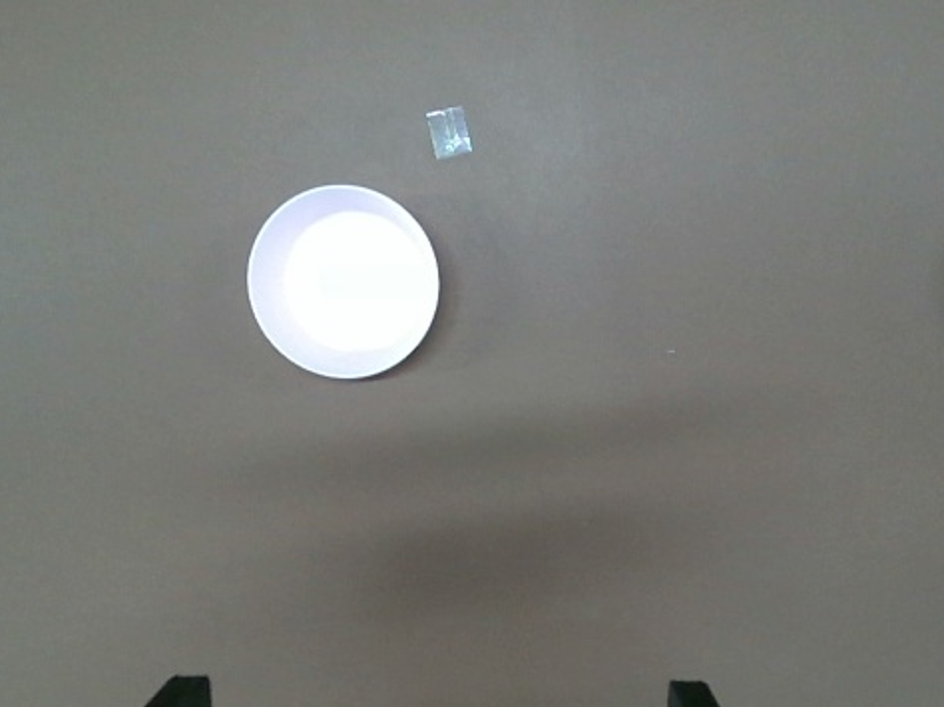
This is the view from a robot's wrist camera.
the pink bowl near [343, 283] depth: 52cm.
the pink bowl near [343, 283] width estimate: 13cm.
